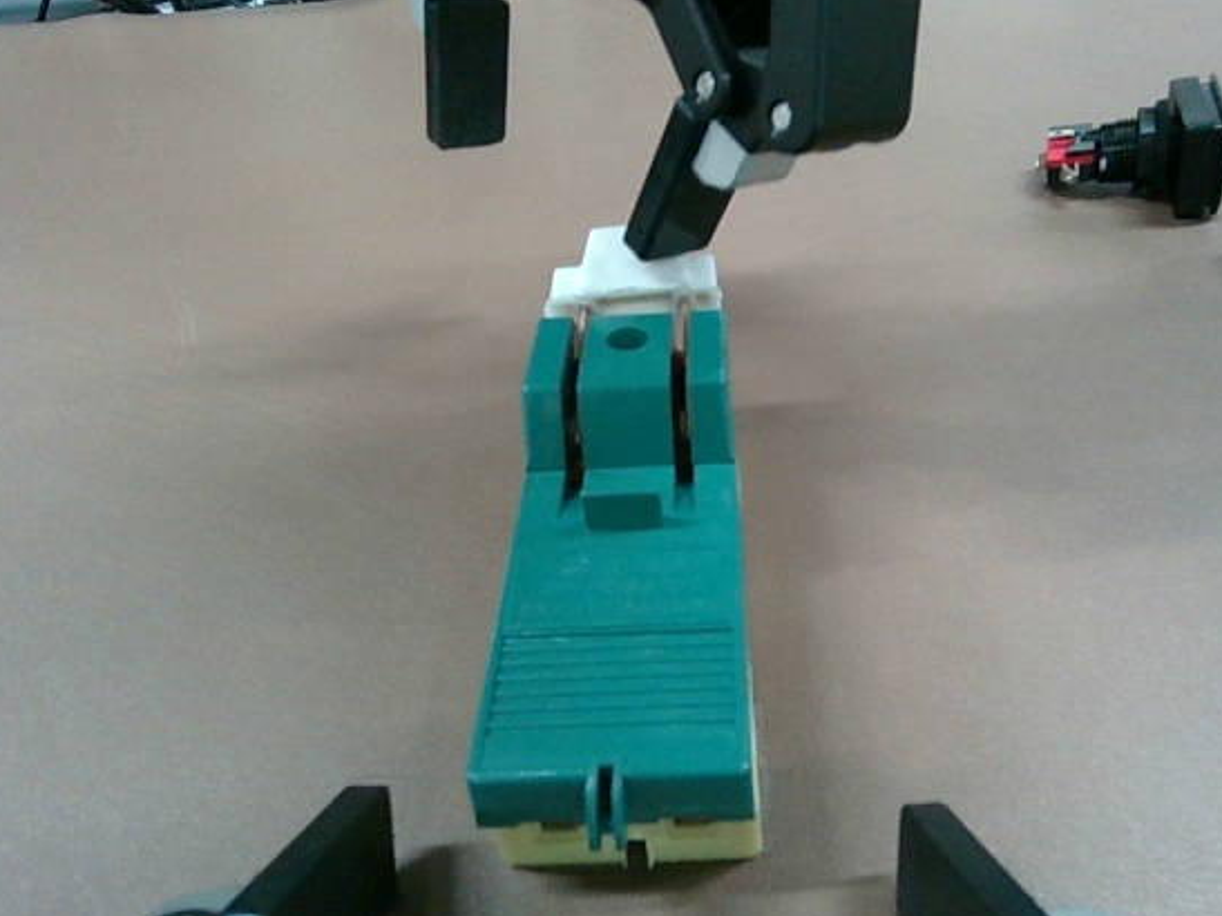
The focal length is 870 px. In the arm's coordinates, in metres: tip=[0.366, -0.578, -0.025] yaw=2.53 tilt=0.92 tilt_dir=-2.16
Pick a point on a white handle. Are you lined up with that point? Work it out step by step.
White handle: at (637, 273)
Going straight down, the gripper lands at: (651, 837)
Offset right in the image ≈ 0.000 m
Offset up in the image ≈ 0.103 m
Image right, in the arm's axes = (cos(yaw), sin(yaw)) = (cos(2.53), sin(2.53)) = (-0.819, 0.574)
Image up, in the arm's axes = (-sin(yaw), cos(yaw)) = (-0.574, -0.819)
Move = offset right * image right + offset up * image up = 0.000 * (-0.819, 0.574) + 0.103 * (-0.574, -0.819) = (-0.059, -0.084) m
Goal = tip + move = (0.366, -0.578) + (-0.059, -0.084) = (0.307, -0.662) m
Distance to move = sqrt((-0.059)^2 + (-0.084)^2) = 0.103 m
Lined up (within 0.02 m)? 0.103 >= 0.02, so no
